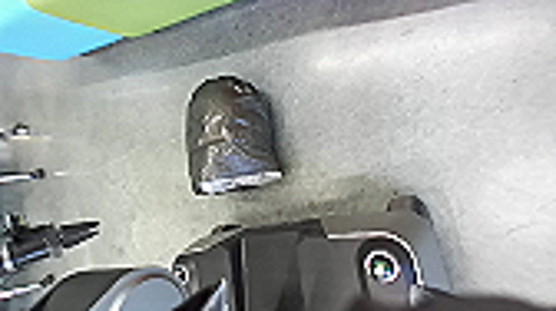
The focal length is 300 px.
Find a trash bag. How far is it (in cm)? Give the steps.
Location: (230, 127)
Opposite edges: (188, 140), (273, 127)
Size in pixels = sqrt((273 - 188)**2 + (140 - 127)**2) = 86 px
Physical size ~ 24.1 cm
Distance from the camera = focal length * physical size / size in pixels = 300 * 24.1 / 86 = 84.1 cm
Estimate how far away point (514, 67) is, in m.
0.633
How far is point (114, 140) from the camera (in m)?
1.432
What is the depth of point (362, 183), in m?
0.809
